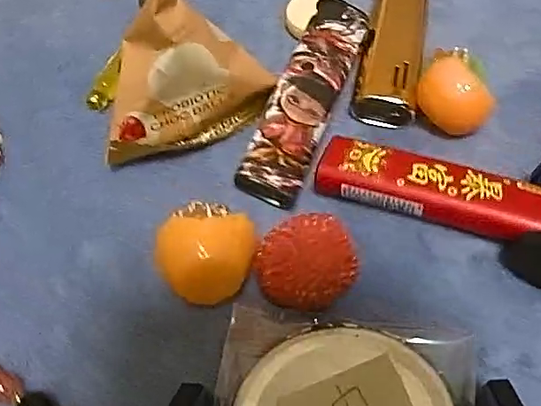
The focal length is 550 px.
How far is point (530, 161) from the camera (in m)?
0.162
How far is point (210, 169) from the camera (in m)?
0.152
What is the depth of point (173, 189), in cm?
14.7
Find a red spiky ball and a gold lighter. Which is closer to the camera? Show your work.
Red spiky ball: pixel (304, 263), depth: about 12.8 cm
Gold lighter: pixel (387, 80), depth: about 16.4 cm
Depths: 12.8 < 16.4
Closer to the camera: red spiky ball
